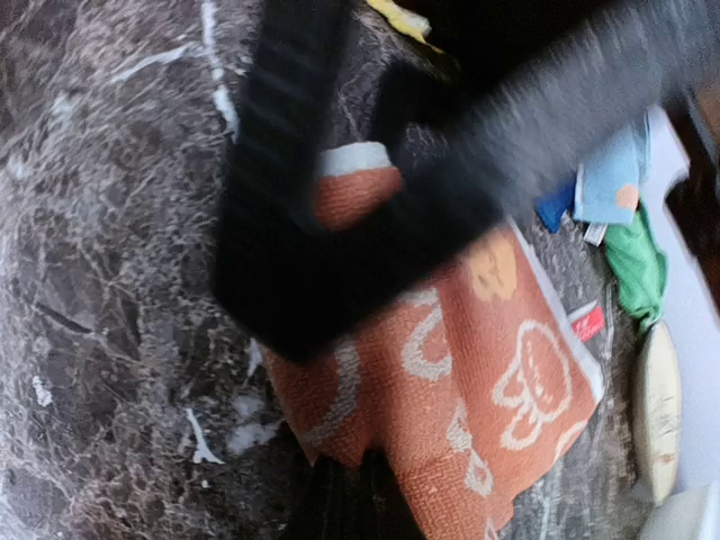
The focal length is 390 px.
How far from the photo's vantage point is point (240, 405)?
0.339 ft

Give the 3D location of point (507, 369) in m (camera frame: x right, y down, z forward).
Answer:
(0.062, 0.038, 0.138)

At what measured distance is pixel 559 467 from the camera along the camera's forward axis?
189 millimetres

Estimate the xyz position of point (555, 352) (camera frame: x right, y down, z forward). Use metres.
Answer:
(0.098, 0.039, 0.163)

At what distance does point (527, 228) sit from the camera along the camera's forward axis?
22.5 centimetres

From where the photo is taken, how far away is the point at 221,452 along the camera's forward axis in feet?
0.315

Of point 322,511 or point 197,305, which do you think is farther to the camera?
point 197,305

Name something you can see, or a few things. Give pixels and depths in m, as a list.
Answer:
- orange towel (473,348): 0.133 m

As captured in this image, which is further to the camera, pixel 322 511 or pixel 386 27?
pixel 386 27

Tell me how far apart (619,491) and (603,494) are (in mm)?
46

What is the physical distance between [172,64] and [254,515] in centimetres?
15.3

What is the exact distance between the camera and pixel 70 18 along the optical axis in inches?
3.75

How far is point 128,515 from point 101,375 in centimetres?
3.9

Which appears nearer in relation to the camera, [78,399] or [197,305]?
[78,399]

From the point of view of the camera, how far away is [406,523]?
0.198ft

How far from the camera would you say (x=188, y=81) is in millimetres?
119

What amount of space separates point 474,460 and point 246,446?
6.4 centimetres

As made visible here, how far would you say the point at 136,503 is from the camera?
0.078m
